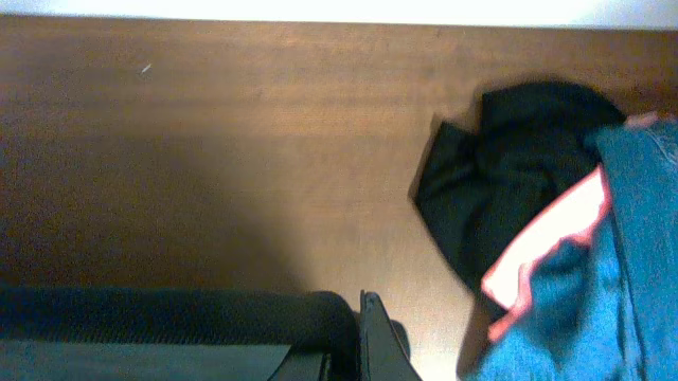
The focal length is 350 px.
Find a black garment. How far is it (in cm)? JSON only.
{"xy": [498, 173], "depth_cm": 35.3}
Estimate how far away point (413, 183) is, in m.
0.40
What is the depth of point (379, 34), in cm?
43.1
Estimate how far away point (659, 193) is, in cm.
31.1
